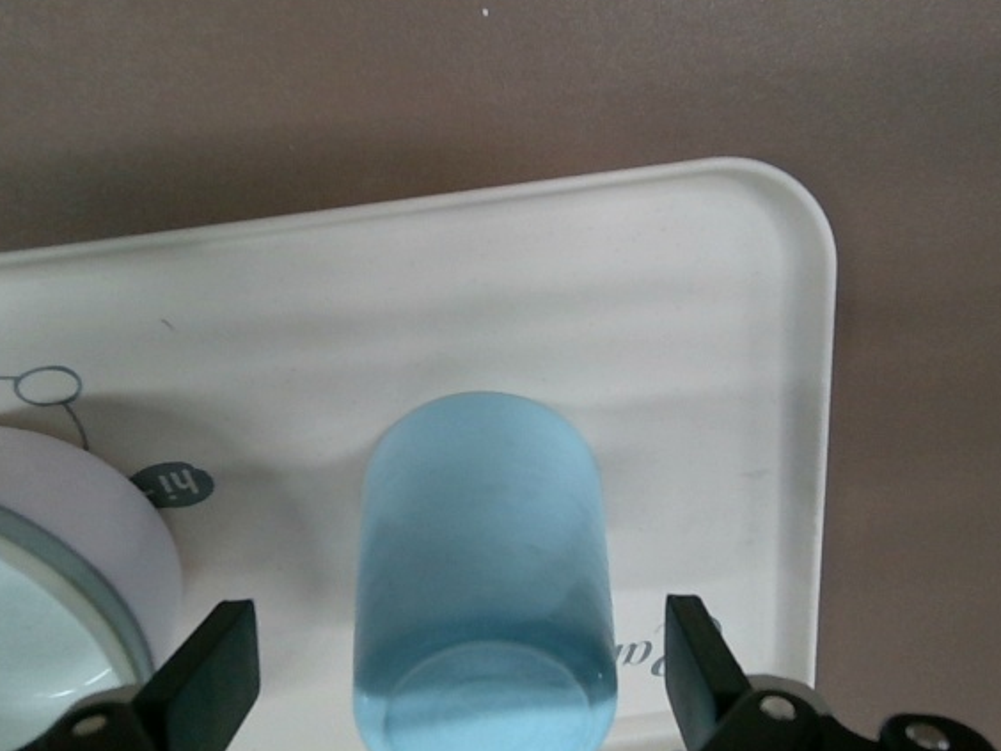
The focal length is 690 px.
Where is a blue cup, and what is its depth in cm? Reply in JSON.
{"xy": [487, 583], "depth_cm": 13.6}
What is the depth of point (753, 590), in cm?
23.7
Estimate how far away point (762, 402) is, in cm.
21.2
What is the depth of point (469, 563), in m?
0.141
